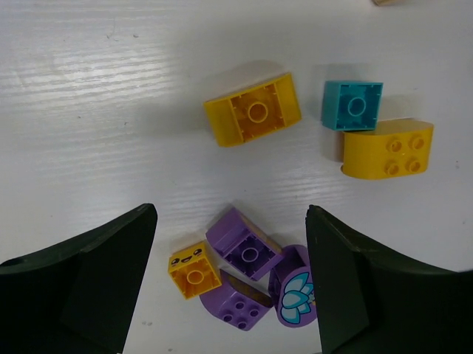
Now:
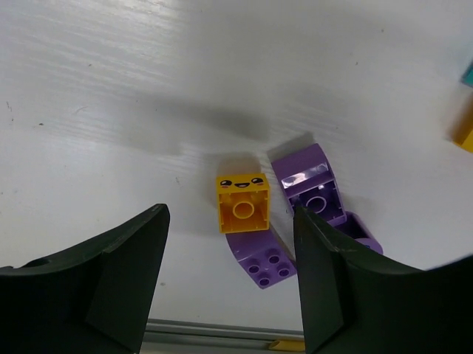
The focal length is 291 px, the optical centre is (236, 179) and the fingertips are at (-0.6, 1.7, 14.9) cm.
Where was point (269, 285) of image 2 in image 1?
[248, 326]
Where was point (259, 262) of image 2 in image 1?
[230, 310]
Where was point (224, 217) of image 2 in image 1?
[184, 287]
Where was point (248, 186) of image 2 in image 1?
[191, 259]
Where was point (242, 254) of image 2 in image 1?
[213, 309]
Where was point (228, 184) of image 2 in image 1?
[177, 262]
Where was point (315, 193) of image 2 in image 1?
[246, 244]
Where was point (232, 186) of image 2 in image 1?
[179, 263]
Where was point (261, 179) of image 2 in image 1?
[201, 249]
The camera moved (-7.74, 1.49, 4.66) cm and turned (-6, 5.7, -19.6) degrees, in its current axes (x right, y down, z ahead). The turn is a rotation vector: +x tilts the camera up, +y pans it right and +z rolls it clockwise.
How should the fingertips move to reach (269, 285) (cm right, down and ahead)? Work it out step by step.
In image 1: (248, 326)
Lens distortion: small
Without the rotation = (248, 326) rotated by (6, -5.7, 19.6) degrees = (176, 282)
Disparity in x = 176 - 269 = -93 px
Pixels from centre = 176 - 236 = -60 px
Depth = (focal length * move right - pixels from centre * move ahead) / disparity = (291 * (-7.74) - (-60) * 4.66) / (-93) = (-2252.34 - (-279.6)) / (-93) = -1972.74 / (-93) = 21.2 cm
Right of the camera = (x - centre x) * depth / focal length = (269 - 236) * 21.2 / 291 = 2.4 cm
Down from the camera = (y - centre y) * depth / focal length = (285 - 179) * 21.2 / 291 = 7.7 cm
Offset = (right, down, depth) - fingertips = (2.4, 7.7, 21.2) - (-0.6, 1.7, 14.9) = (3.0, 6.0, 6.3) cm
Between the fingers? no
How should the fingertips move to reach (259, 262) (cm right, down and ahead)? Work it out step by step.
In image 1: (230, 310)
Lens distortion: small
Without the rotation = (230, 310) rotated by (6, -5.7, 19.6) degrees = (165, 263)
Disparity in x = 165 - 259 = -94 px
Pixels from centre = 165 - 236 = -71 px
Depth = (focal length * move right - pixels from centre * move ahead) / disparity = (291 * (-7.74) - (-71) * 4.66) / (-94) = (-2252.34 - (-330.86)) / (-94) = -1921.48 / (-94) = 20.4 cm
Right of the camera = (x - centre x) * depth / focal length = (259 - 236) * 20.4 / 291 = 1.6 cm
Down from the camera = (y - centre y) * depth / focal length = (262 - 179) * 20.4 / 291 = 5.8 cm
Offset = (right, down, depth) - fingertips = (1.6, 5.8, 20.4) - (-0.6, 1.7, 14.9) = (2.2, 4.1, 5.5) cm
Between the fingers? no
